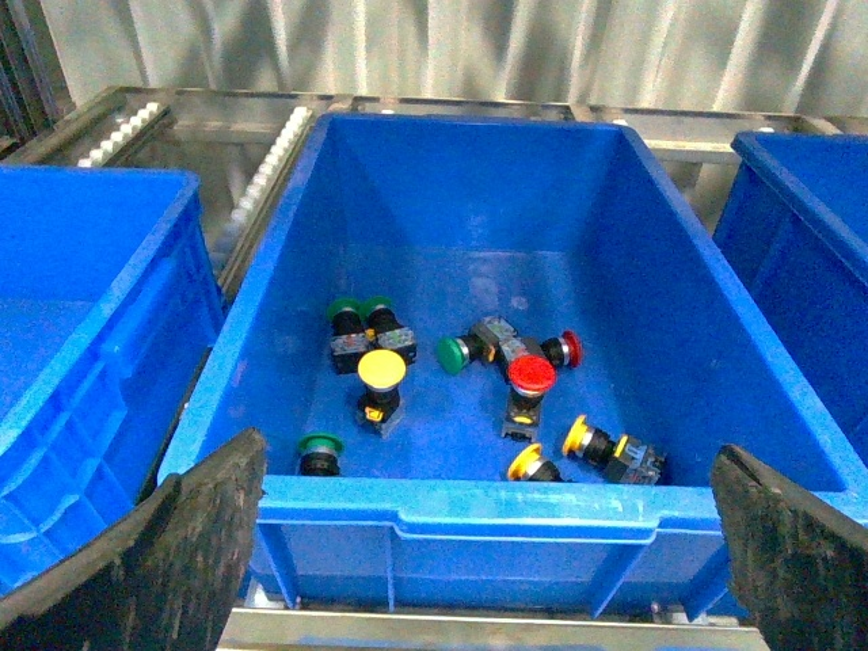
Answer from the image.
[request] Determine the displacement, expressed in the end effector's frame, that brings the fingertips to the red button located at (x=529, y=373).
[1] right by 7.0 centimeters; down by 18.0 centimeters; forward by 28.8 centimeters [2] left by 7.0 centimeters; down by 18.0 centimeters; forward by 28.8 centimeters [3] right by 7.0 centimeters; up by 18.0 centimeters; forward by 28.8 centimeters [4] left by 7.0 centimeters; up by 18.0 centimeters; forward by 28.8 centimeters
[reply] [1]
